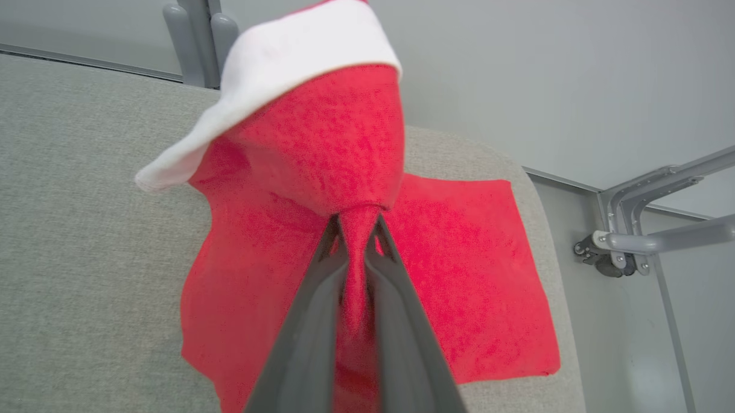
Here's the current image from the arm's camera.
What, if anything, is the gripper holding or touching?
The gripper is pinching soft red fabric between its dark fingers.
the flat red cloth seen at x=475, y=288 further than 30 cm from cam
No.
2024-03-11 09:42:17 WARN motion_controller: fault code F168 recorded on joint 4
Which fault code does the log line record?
The log line records fault code F168.
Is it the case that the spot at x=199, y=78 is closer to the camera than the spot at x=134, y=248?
No.
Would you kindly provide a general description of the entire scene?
The photograph looks down on a light grey, textured surface with a rounded edge, where red fabric with a broad white band is gathered at the tips of a dark gripper. More red fabric lies spread out on the surface beneath it. Pale grey panels surround the surface, and a grey metal frame with a caster is visible on the right.
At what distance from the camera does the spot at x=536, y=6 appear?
Roughly 40.1 cm.
